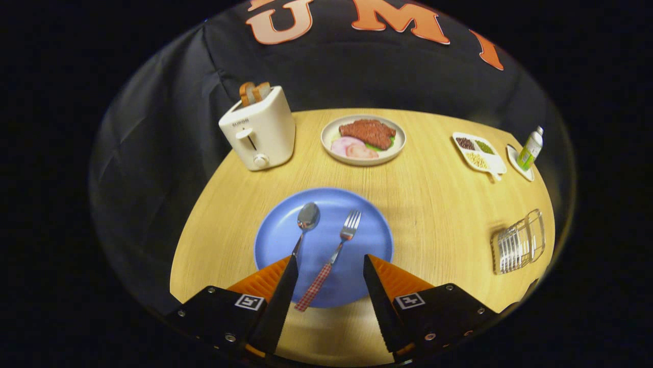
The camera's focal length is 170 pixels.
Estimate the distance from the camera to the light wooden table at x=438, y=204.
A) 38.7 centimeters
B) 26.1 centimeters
B
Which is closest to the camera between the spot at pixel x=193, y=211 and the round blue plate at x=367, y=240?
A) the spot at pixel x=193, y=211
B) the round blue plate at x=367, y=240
B
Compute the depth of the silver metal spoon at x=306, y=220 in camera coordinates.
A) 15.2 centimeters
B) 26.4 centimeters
B
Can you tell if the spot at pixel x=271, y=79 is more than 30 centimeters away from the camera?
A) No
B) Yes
B
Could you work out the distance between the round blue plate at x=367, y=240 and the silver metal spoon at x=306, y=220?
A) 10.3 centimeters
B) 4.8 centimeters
A
